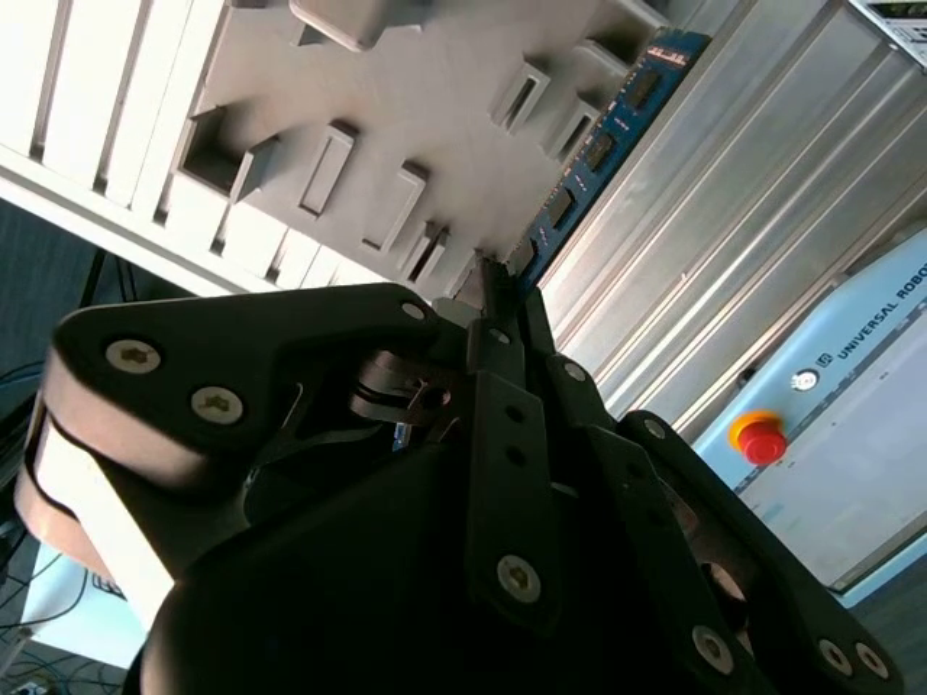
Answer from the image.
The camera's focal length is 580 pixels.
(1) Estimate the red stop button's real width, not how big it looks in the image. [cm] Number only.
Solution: 2.7
